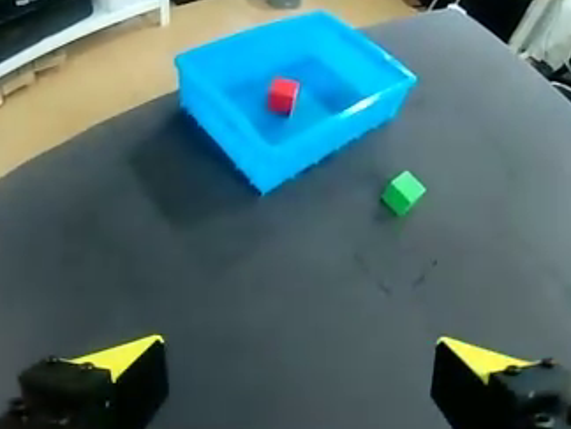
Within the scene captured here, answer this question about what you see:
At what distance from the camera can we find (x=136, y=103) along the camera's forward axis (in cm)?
137.3

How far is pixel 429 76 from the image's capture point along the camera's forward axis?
0.527 metres

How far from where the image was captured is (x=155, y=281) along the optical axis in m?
0.304

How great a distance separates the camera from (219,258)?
324mm

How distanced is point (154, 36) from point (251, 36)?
1.523 metres

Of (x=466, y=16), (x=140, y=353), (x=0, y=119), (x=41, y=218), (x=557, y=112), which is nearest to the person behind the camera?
(x=140, y=353)

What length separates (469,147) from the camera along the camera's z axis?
0.455 metres

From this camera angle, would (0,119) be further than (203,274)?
Yes

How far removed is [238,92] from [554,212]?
45.8cm

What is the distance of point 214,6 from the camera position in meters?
1.823

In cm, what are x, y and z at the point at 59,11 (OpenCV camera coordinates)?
(-103.0, -90.1, 125.6)

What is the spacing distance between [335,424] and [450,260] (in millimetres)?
203

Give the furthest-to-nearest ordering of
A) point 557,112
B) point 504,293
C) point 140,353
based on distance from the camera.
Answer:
point 557,112 → point 504,293 → point 140,353

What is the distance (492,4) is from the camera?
4.736 feet

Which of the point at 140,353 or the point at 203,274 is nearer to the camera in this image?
the point at 140,353

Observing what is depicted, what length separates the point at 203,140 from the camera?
15.40 inches

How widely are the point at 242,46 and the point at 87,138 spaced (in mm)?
207

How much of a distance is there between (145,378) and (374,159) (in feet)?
1.197

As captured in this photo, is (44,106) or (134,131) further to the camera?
(44,106)

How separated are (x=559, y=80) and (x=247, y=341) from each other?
183.0 cm

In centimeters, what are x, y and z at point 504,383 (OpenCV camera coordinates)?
(4.2, 3.3, 5.7)

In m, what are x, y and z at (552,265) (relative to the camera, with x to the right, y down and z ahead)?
(0.334, 0.066, 0.375)

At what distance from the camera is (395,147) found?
1.408ft
